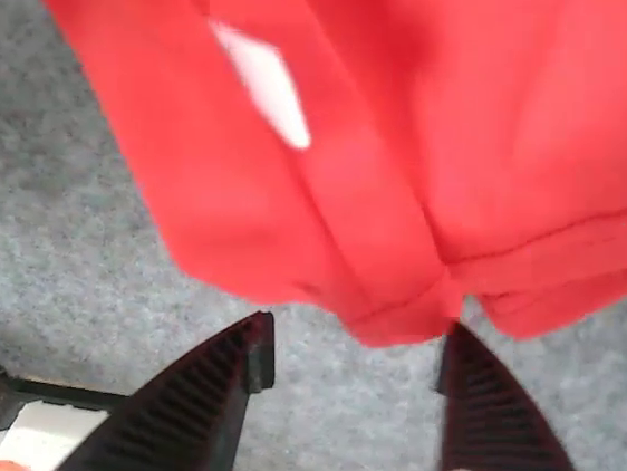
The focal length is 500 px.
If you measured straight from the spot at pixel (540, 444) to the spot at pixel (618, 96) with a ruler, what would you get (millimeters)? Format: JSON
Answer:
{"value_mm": 89}
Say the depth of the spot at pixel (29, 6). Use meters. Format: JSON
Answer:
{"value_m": 0.129}
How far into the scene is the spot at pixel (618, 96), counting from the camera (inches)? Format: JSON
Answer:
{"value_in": 4.9}
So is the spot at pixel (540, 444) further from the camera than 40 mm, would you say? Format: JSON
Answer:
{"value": true}
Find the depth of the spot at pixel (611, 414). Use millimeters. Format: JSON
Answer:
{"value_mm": 190}
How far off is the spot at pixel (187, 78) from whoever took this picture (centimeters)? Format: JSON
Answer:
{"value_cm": 13.5}
